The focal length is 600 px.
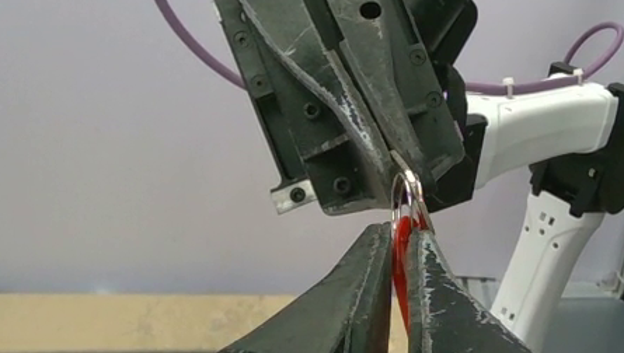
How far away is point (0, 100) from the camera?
2.873ft

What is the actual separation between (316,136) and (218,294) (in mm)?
773

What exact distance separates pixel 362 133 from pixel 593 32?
657mm

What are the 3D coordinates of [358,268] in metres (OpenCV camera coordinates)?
(0.009, 0.017, 0.113)

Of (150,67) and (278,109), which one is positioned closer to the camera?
(278,109)

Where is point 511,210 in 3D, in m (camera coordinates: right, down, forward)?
(0.298, 0.052, 0.870)

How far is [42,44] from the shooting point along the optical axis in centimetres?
82.7

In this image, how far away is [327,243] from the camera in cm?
92.7

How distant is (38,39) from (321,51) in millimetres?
718

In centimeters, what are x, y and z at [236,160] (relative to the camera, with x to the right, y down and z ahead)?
(-10.0, -2.4, 87.6)

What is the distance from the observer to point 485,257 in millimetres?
920

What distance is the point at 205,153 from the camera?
34.53 inches

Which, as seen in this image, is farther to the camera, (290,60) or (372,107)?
(290,60)

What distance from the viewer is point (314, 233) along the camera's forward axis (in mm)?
920

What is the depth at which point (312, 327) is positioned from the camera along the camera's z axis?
8.8 cm

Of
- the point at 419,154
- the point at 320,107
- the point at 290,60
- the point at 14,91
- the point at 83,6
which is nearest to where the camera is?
the point at 419,154

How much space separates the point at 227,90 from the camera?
825 mm

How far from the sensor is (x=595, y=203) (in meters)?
0.52

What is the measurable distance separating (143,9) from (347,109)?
2.191 feet

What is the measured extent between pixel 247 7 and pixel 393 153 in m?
0.09

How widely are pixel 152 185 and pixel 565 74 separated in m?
0.61

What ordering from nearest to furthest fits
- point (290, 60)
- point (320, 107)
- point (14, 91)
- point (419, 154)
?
point (419, 154)
point (290, 60)
point (320, 107)
point (14, 91)

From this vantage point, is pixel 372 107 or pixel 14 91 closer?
pixel 372 107
